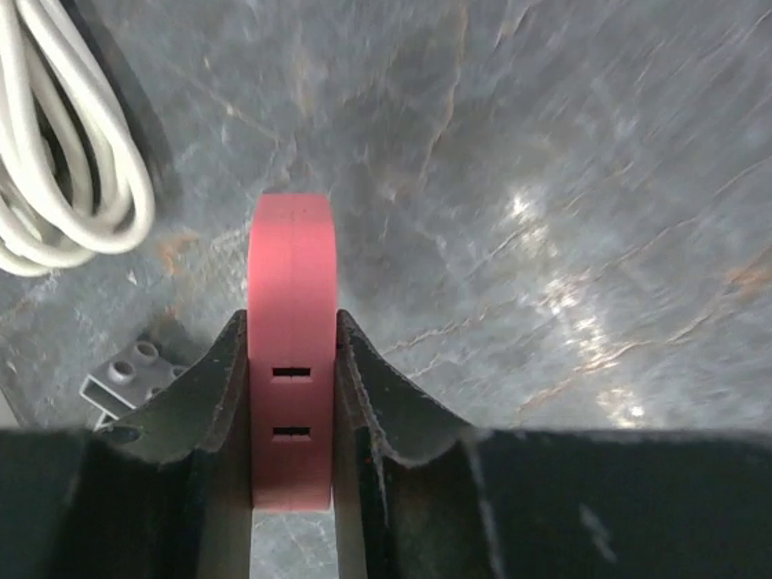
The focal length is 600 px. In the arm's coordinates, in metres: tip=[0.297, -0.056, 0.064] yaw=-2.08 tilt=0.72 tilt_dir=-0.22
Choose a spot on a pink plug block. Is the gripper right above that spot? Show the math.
Pink plug block: pixel (294, 295)
Going straight down, the gripper lands at: (334, 271)
Offset right in the picture ≈ 0.009 m, ignoring height (the point only appears left of the landing spot because of the viewpoint)
Offset up in the picture ≈ 0.017 m, ignoring height (the point only appears below the landing spot because of the viewpoint)
Picture right, in the arm's axes = (cos(yaw), sin(yaw)) = (cos(-2.08), sin(-2.08)) = (-0.487, -0.873)
Picture up, in the arm's axes = (-sin(yaw), cos(yaw)) = (0.873, -0.487)
Move = offset right × picture right + offset up × picture up = 0.009 × (-0.487, -0.873) + 0.017 × (0.873, -0.487) = (0.010, -0.016) m
New position = tip + move = (0.297, -0.056) + (0.010, -0.016) = (0.307, -0.072) m
Length of the move = √(0.010² + (-0.016)²) = 0.019 m
Lined up (within 0.02 m)? 0.019 < 0.02, so yes
